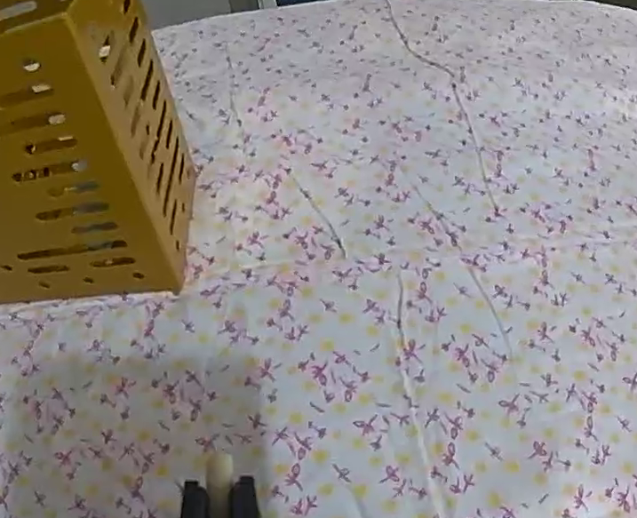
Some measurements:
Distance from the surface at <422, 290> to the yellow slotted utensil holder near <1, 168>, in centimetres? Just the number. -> 16.3
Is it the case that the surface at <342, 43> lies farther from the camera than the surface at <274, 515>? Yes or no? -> yes
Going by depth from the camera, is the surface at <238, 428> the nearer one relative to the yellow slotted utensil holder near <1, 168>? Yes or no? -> no
